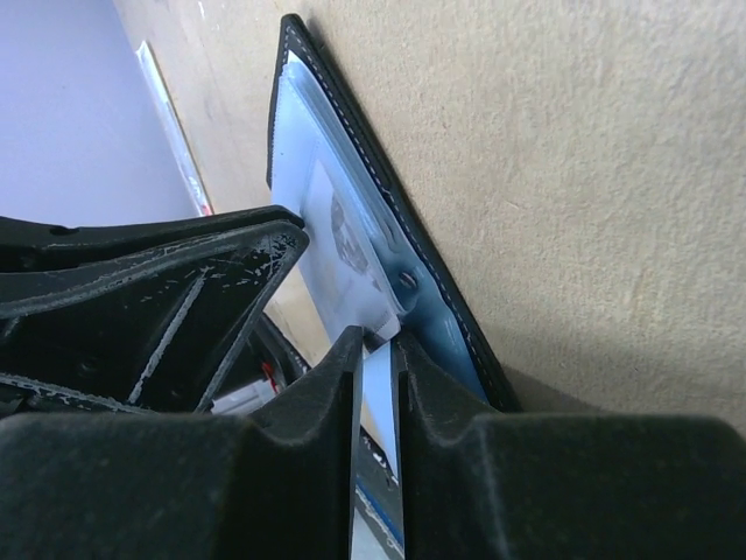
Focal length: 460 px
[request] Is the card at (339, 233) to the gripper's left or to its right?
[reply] left
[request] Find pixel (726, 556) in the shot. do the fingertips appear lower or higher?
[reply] higher
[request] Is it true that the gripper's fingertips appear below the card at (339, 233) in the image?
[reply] yes
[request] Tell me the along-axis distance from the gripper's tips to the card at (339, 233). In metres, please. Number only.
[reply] 0.020
